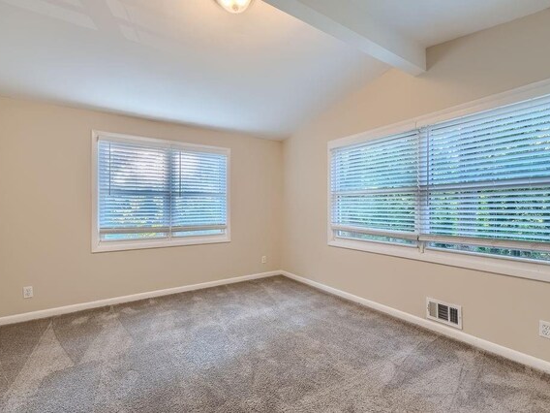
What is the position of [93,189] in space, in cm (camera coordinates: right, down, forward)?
(-215, -20, 329)

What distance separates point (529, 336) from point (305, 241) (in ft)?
8.82

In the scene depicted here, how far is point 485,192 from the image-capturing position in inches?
91.2

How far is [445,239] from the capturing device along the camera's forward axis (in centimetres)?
257

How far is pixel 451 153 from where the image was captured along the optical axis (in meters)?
2.54

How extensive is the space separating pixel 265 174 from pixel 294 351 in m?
2.94

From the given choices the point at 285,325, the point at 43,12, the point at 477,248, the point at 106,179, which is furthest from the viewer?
the point at 106,179

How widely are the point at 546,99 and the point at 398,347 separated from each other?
7.38 ft

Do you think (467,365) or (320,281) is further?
(320,281)

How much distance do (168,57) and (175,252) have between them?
244 cm

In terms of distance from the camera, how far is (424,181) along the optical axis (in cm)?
275

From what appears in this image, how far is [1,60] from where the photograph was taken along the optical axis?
236 cm

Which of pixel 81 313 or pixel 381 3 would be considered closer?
pixel 381 3

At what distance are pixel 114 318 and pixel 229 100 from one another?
2.77 metres

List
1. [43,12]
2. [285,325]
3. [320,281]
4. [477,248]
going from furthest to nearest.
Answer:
1. [320,281]
2. [285,325]
3. [477,248]
4. [43,12]

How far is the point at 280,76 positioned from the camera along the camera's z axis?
2.97m

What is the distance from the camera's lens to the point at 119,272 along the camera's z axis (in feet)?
11.4

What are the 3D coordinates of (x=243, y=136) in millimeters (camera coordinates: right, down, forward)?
(-506, -1131, 4420)

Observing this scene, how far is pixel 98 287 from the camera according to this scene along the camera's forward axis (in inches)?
131

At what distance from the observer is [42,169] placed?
3031 millimetres

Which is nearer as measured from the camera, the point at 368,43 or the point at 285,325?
the point at 368,43

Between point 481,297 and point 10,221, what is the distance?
461 centimetres

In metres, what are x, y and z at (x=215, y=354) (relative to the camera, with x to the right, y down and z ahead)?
(-0.50, 1.23, 2.29)
